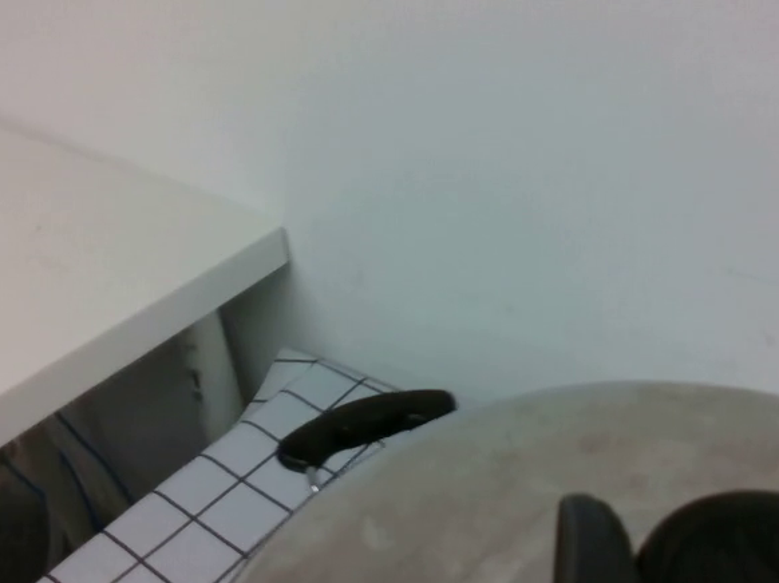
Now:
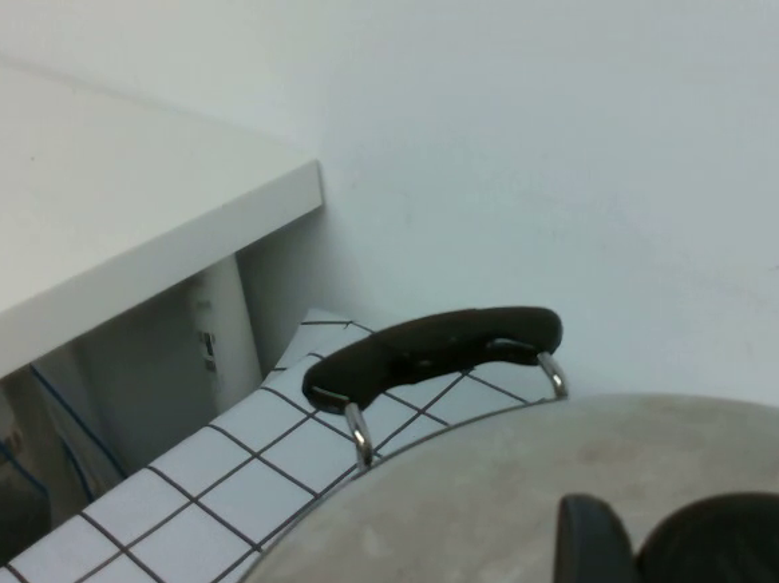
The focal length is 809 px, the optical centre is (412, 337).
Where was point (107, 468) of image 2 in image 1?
[101, 473]
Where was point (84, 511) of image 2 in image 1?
[106, 529]
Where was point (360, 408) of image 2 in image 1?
[316, 468]
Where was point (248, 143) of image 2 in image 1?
[225, 211]
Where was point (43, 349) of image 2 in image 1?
[66, 400]
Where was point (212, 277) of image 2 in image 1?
[196, 325]
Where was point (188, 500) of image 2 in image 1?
[189, 519]
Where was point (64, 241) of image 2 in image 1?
[78, 308]
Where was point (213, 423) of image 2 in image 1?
[205, 452]
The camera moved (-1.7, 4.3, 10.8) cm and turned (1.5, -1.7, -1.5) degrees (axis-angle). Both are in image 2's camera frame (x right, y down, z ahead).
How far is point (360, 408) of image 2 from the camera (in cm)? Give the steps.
In image 1: (316, 468)
Lens distortion: small
Corrected for the turn = (316, 468) rotated by (-1.5, 1.7, 1.5) degrees = (336, 487)
Shift in y = 487 - 408 = 79 px
Pixels from centre = 487 - 337 = 150 px
Depth = (focal length · move down - pixels from centre · move ahead) / shift = (809 · 4.3 - 150 · 10.8) / 79 = (3478.7 - 1620) / 79 = 1858.7 / 79 = 23.5 cm
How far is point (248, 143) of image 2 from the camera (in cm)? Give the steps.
In image 1: (225, 211)
Lens distortion: small
Corrected for the turn = (225, 211) rotated by (-1.5, 1.7, 1.5) degrees = (254, 229)
Shift in y = 229 - 143 = 86 px
Pixels from centre = 229 - 337 = -108 px
Depth = (focal length · move down - pixels from centre · move ahead) / shift = (809 · 4.3 - (-108) · 10.8) / 86 = (3478.7 - (-1166.4)) / 86 = 4645.1 / 86 = 54.0 cm
